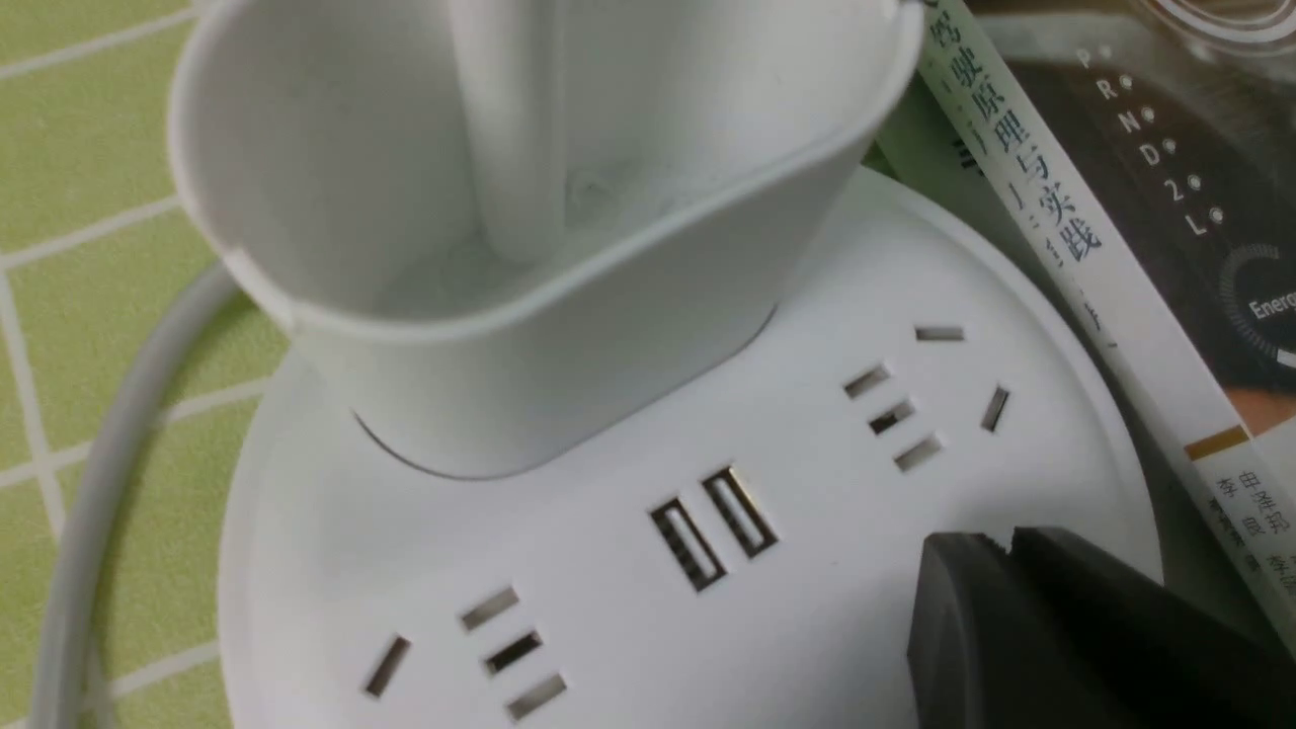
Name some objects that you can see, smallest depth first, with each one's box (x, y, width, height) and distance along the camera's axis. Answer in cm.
white round power strip: [219, 171, 941, 558], 12.6 cm
book: [918, 0, 378, 654], 14.1 cm
book: [866, 80, 415, 566], 17.2 cm

